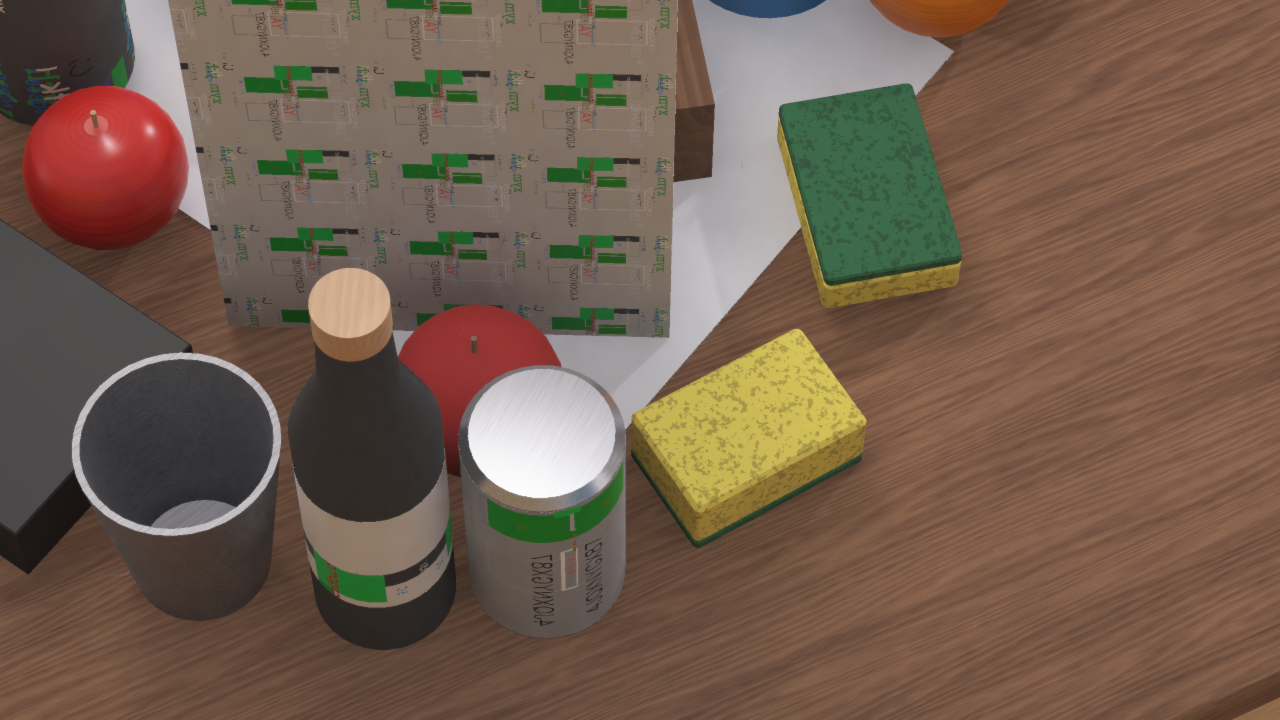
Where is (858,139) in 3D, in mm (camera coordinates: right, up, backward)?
(97, 98, -1578)

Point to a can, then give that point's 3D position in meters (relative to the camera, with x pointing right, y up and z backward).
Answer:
[544, 500], at (-0.037, -0.055, -1.379)

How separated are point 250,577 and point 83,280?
158 mm

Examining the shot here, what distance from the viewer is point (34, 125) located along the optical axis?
1551 millimetres

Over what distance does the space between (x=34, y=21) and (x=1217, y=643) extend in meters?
0.572

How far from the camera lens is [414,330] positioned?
155.5 cm

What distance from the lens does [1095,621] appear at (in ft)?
4.884

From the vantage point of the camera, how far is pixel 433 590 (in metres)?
1.455

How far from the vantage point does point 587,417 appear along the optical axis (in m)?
1.397

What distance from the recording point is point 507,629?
1485 millimetres

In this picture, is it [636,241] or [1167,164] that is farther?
[1167,164]

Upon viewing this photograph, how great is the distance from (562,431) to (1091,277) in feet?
0.985

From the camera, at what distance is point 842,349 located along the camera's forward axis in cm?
155.5

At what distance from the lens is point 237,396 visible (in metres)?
1.441

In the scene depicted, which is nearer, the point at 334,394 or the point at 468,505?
the point at 334,394

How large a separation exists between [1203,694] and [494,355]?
327 mm

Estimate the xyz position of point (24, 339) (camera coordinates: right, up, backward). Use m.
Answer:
(-0.263, 0.009, -1.512)

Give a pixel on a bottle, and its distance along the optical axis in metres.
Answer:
[370,473], 1.354 metres

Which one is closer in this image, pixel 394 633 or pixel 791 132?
pixel 394 633
